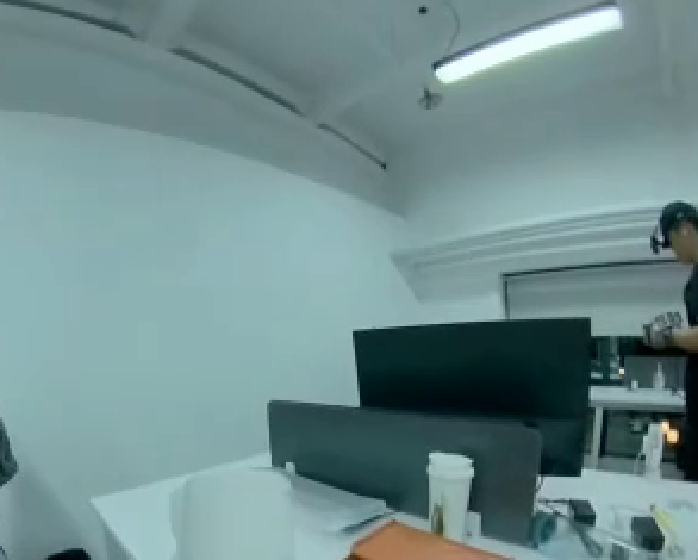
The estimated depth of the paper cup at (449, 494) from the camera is 63 centimetres.
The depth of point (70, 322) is 135 centimetres.
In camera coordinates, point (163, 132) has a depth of 213 centimetres.
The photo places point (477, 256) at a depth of 383 centimetres.
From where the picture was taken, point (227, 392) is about 195 centimetres away.
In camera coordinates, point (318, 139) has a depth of 349 centimetres.
